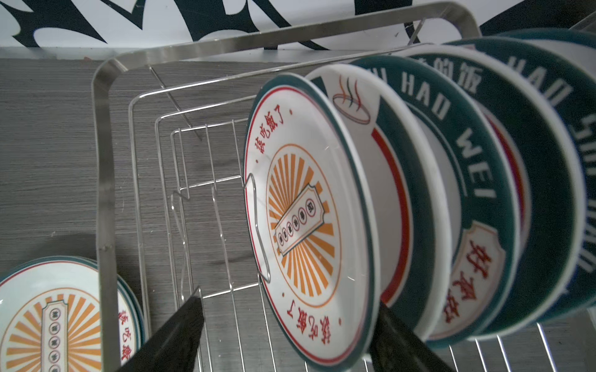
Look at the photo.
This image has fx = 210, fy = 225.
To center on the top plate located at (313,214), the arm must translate right.
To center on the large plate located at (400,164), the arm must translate right.
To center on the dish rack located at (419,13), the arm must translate right.
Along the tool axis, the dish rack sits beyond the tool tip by 156 mm.
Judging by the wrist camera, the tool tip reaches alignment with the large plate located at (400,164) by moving up.
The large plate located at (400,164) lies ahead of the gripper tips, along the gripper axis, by 30 mm.
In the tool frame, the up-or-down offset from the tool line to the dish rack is 132 mm up.
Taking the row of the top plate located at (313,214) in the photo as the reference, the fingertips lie below it.
